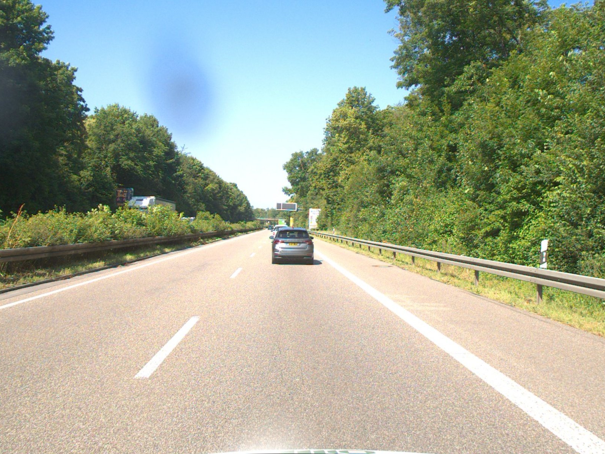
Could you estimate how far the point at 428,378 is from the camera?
6.21 metres

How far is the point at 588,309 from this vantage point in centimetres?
1143

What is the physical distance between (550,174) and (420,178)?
742 inches

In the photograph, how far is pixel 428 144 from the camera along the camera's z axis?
35.8 m

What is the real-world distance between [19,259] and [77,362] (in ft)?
33.1

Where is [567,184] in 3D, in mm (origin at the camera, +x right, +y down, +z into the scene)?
(7578, -1171, 17569)

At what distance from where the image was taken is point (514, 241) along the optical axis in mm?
18657

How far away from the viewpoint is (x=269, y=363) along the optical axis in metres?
6.84

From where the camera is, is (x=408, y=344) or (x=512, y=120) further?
(x=512, y=120)

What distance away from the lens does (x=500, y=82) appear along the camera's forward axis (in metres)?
24.1

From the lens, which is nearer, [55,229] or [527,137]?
[55,229]

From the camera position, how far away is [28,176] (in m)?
57.7

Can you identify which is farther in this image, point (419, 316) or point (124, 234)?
point (124, 234)

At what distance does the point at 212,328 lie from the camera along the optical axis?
9.08m

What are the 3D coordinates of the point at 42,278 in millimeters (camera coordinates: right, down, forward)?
(-6659, 1250, 15573)

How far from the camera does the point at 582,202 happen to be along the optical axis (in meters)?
14.6

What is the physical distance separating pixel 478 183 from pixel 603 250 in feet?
34.9

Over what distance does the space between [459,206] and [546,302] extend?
44.4ft

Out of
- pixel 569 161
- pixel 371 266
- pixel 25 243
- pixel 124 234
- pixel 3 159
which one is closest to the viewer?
pixel 569 161

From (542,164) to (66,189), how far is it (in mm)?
60408

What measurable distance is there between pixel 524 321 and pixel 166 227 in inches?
1092

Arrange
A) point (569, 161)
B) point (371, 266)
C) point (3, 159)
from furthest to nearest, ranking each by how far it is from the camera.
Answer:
point (3, 159), point (371, 266), point (569, 161)

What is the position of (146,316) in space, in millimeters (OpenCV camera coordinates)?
(-2600, 1427, 10155)
